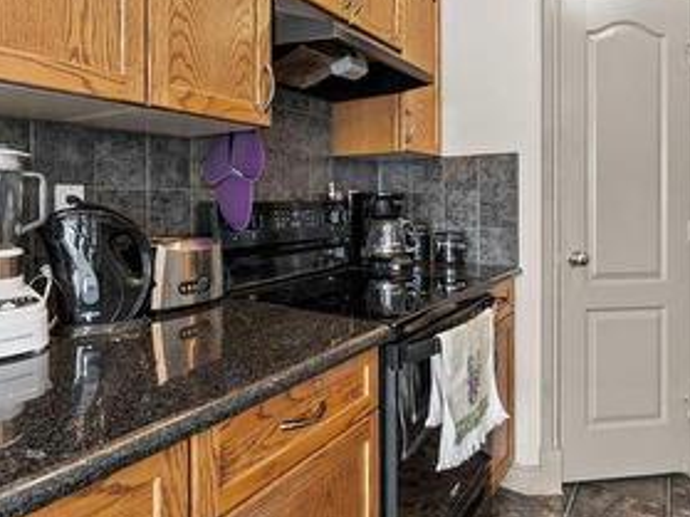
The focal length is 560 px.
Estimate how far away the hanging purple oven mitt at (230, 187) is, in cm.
175.6
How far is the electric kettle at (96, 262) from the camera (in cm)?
119.1
